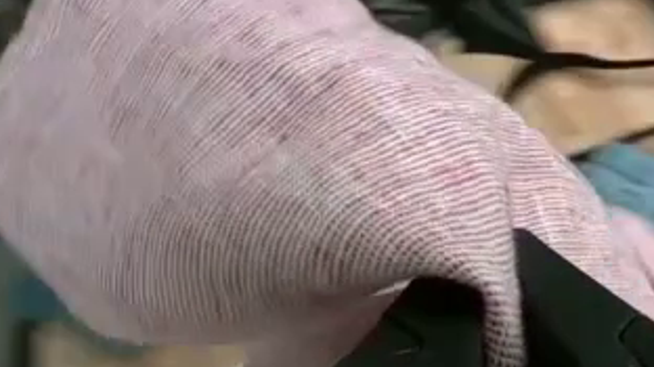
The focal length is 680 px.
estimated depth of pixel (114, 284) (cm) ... 13.3
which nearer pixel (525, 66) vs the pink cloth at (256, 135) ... pink cloth at (256, 135)
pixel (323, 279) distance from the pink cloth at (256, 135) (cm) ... 2.6
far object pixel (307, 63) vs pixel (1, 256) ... pixel (1, 256)
